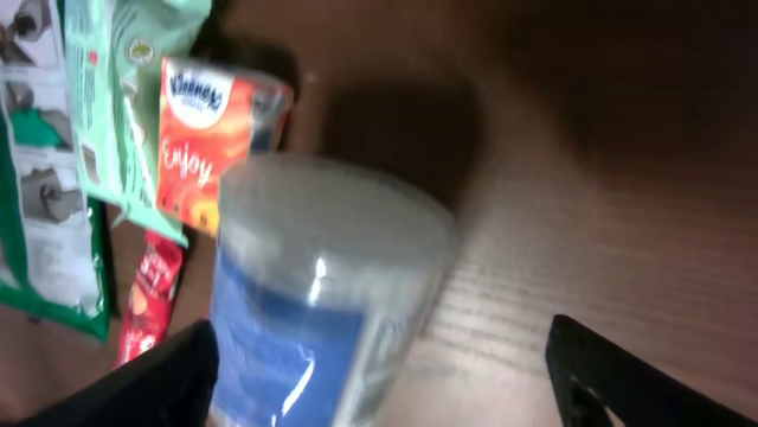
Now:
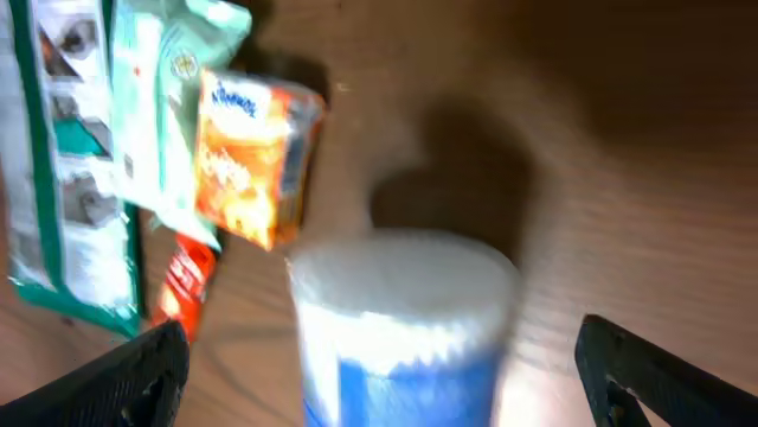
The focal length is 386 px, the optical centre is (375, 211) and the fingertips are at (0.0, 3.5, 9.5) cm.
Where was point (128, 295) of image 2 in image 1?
[95, 293]
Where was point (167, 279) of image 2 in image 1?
[135, 277]
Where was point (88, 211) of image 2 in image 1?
[49, 205]
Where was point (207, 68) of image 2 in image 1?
[167, 54]
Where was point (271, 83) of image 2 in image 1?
[235, 71]
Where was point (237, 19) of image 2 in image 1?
[198, 1]
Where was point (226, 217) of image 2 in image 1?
[190, 213]
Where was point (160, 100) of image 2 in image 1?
[117, 88]
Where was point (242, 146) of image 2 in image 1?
[203, 138]
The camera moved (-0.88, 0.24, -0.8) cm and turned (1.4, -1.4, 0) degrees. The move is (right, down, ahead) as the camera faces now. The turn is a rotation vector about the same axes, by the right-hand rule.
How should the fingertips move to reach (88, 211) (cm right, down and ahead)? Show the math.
Match in image 1: (49, 205)
Lens distortion: small
Corrected for the turn = (49, 205) rotated by (-1.4, 1.4, 0) degrees = (65, 214)
Disparity in x = 65 - 88 = -23 px
Pixels from centre = 65 - 375 = -310 px
Depth = (focal length * move right - pixels from centre * move ahead) / disparity = (386 * (-0.88) - (-310) * (-0.8)) / (-23) = (-339.68 - 248) / (-23) = -587.68 / (-23) = 25.6 cm
Right of the camera: about -19.3 cm
Down from the camera: about 0.0 cm
Offset = (right, down, depth) - fingertips = (-19.3, 0.0, 25.6) - (0.0, 3.5, 9.5) = (-19.3, -3.5, 16.1) cm
Between the fingers? no
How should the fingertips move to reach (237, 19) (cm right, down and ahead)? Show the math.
Match in image 1: (198, 1)
Lens distortion: small
Corrected for the turn = (198, 1) rotated by (-1.4, 1.4, 0) degrees = (211, 15)
Disparity in x = 211 - 237 = -26 px
Pixels from centre = 211 - 375 = -164 px
Depth = (focal length * move right - pixels from centre * move ahead) / disparity = (386 * (-0.88) - (-164) * (-0.8)) / (-26) = (-339.68 - 131.2) / (-26) = -470.88 / (-26) = 18.1 cm
Right of the camera = (x - centre x) * depth / focal length = (237 - 375) * 18.1 / 386 = -6.5 cm
Down from the camera = (y - centre y) * depth / focal length = (19 - 211) * 18.1 / 386 = -9.0 cm
Offset = (right, down, depth) - fingertips = (-6.5, -9.0, 18.1) - (0.0, 3.5, 9.5) = (-6.5, -12.5, 8.6) cm
Between the fingers? no
